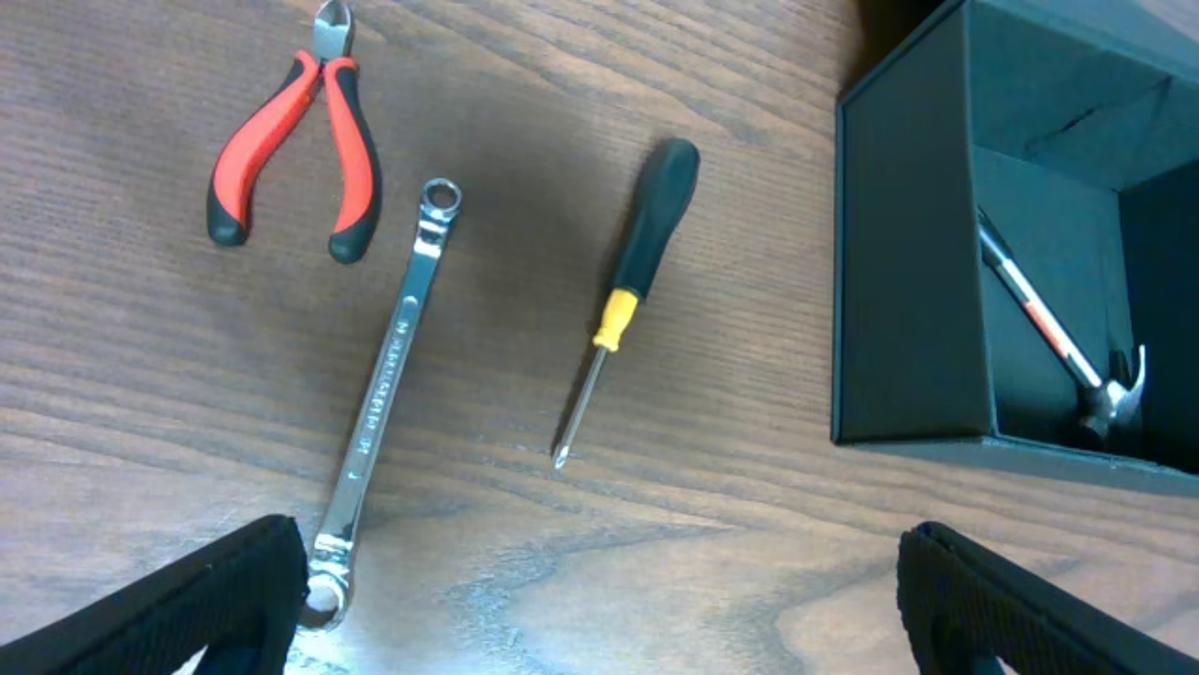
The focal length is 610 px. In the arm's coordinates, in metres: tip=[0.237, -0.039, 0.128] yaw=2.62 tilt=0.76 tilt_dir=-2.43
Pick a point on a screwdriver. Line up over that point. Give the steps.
Screwdriver: pixel (671, 165)
Spot straight below the gripper: (487, 519)
Offset right in the image: about 0.068 m
Offset up in the image: about 0.145 m
Image right, in the arm's axes = (cos(yaw), sin(yaw)) = (cos(2.62), sin(2.62)) = (-0.867, 0.498)
Image up, in the arm's axes = (-sin(yaw), cos(yaw)) = (-0.498, -0.867)
Move = offset right * image right + offset up * image up = 0.068 * (-0.867, 0.498) + 0.145 * (-0.498, -0.867) = (-0.131, -0.092) m
New position = tip + move = (0.237, -0.039) + (-0.131, -0.092) = (0.106, -0.131) m
Length of the move = sqrt((-0.131)^2 + (-0.092)^2) = 0.160 m
Already lined up (within 0.02 m)? 0.160 >= 0.02, so no
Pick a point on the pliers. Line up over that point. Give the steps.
Pliers: pixel (255, 141)
Spot straight below the gripper: (487, 519)
Offset right in the image: about -0.092 m
Offset up in the image: about 0.133 m
Image right, in the arm's axes = (cos(yaw), sin(yaw)) = (cos(2.62), sin(2.62)) = (-0.867, 0.498)
Image up, in the arm's axes = (-sin(yaw), cos(yaw)) = (-0.498, -0.867)
Move = offset right * image right + offset up * image up = -0.092 * (-0.867, 0.498) + 0.133 * (-0.498, -0.867) = (0.014, -0.161) m
New position = tip + move = (0.237, -0.039) + (0.014, -0.161) = (0.251, -0.200) m
Length of the move = sqrt(0.014^2 + (-0.161)^2) = 0.162 m
Already lined up (within 0.02 m)? 0.162 >= 0.02, so no
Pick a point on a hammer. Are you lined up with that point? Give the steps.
Hammer: pixel (1110, 400)
Spot straight below the gripper: (487, 519)
Offset right in the image: about 0.312 m
Offset up in the image: about 0.058 m
Image right, in the arm's axes = (cos(yaw), sin(yaw)) = (cos(2.62), sin(2.62)) = (-0.867, 0.498)
Image up, in the arm's axes = (-sin(yaw), cos(yaw)) = (-0.498, -0.867)
Move = offset right * image right + offset up * image up = 0.312 * (-0.867, 0.498) + 0.058 * (-0.498, -0.867) = (-0.299, 0.105) m
New position = tip + move = (0.237, -0.039) + (-0.299, 0.105) = (-0.062, 0.066) m
Length of the move = sqrt((-0.299)^2 + 0.105^2) = 0.317 m
Lined up (within 0.02 m)? 0.317 >= 0.02, so no
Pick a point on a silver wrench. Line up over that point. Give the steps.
Silver wrench: pixel (330, 561)
Spot straight below the gripper: (487, 519)
Offset right in the image: about -0.051 m
Offset up in the image: about -0.013 m
Image right, in the arm's axes = (cos(yaw), sin(yaw)) = (cos(2.62), sin(2.62)) = (-0.867, 0.498)
Image up, in the arm's axes = (-sin(yaw), cos(yaw)) = (-0.498, -0.867)
Move = offset right * image right + offset up * image up = -0.051 * (-0.867, 0.498) + (-0.013) * (-0.498, -0.867) = (0.051, -0.014) m
New position = tip + move = (0.237, -0.039) + (0.051, -0.014) = (0.288, -0.053) m
Length of the move = sqrt(0.051^2 + (-0.014)^2) = 0.053 m
Already lined up (within 0.02 m)? 0.053 >= 0.02, so no
